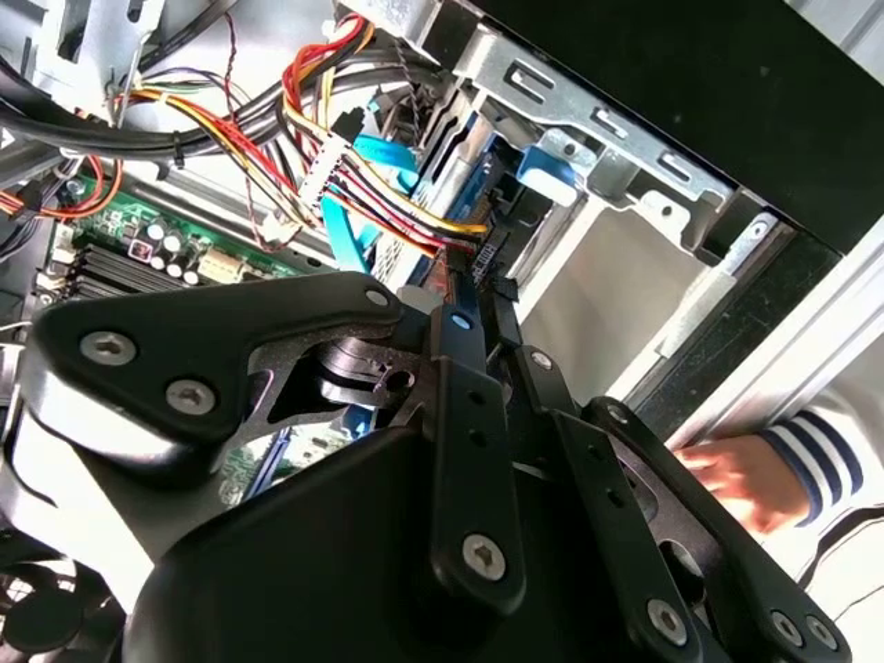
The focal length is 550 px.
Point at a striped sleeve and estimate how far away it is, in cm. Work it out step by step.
Location: (826, 466)
Opposite edges: (797, 415), (837, 508)
Span in the image = sqrt((837 - 797)^2 + (508 - 415)^2) = 101 px
Actual span: about 7.5 cm
Distance = focal length * actual span / span in the image = 550 * 7.5 / 101 = 40.8 cm
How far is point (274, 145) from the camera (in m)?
0.253
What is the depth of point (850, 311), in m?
0.379
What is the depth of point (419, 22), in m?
0.123
